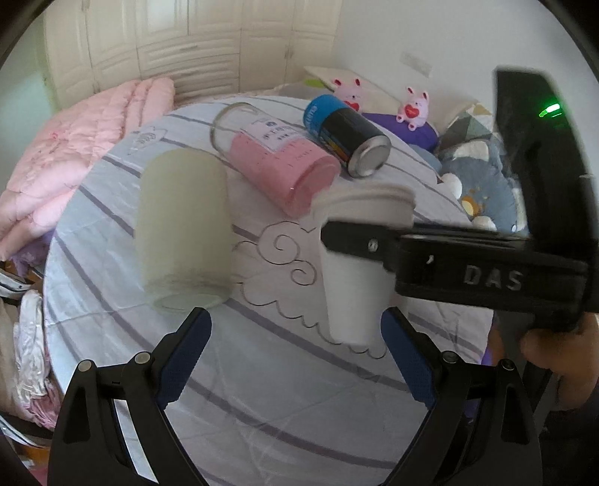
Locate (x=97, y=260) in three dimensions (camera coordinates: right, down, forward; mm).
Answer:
(-189, 14, 160)

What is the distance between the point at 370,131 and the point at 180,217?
0.21 meters

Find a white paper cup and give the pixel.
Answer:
(359, 262)

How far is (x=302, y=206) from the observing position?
0.666 ft

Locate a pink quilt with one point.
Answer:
(75, 150)

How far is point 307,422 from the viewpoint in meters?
0.12

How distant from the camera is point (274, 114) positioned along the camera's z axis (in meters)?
0.32

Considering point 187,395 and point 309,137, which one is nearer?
point 187,395

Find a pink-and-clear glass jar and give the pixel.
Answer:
(277, 165)

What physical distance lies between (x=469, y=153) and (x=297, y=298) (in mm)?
795

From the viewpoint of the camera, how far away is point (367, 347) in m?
0.16

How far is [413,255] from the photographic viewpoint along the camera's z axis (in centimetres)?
7.5

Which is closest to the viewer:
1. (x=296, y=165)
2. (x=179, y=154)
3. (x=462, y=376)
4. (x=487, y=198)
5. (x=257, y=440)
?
(x=462, y=376)

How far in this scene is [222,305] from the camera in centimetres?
16.2

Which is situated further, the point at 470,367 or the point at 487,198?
the point at 487,198

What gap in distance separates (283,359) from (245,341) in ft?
0.10

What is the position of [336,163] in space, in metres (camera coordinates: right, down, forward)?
(0.037, -0.072, 0.191)

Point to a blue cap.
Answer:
[319,111]

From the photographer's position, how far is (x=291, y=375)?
0.464 ft

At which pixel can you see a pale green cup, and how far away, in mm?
[184,228], 125 mm

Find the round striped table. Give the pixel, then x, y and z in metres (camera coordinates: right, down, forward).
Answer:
[262,393], at (-0.022, 0.099, 0.132)

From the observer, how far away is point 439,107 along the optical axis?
2.818 ft
